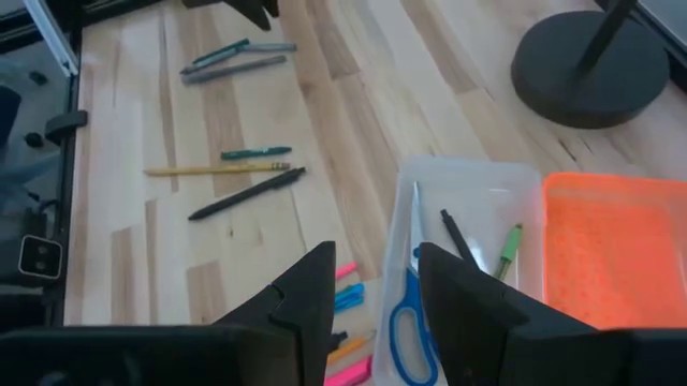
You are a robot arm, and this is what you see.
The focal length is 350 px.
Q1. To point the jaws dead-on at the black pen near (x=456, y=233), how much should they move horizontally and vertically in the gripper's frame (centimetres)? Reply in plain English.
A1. In the end effector's frame, pointing the fingers straight at the black pen near (x=456, y=233) calls for a shift of 9.9 cm to the right and 9.9 cm down.

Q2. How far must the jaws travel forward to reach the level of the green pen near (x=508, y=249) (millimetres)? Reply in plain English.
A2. To be level with the green pen near (x=508, y=249), the gripper must still advance 188 mm.

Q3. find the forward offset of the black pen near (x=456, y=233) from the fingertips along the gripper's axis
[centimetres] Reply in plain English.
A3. Along the gripper's pointing direction, the black pen near (x=456, y=233) lies ahead of the fingertips by 21.2 cm.

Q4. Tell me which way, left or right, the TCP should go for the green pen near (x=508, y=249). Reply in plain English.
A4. With respect to the fingers, the green pen near (x=508, y=249) is located on the right.

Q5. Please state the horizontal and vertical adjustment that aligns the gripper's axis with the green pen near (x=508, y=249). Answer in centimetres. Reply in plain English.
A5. The sideways and vertical offset from the gripper's axis to the green pen near (x=508, y=249) is 14.0 cm to the right and 10.4 cm down.

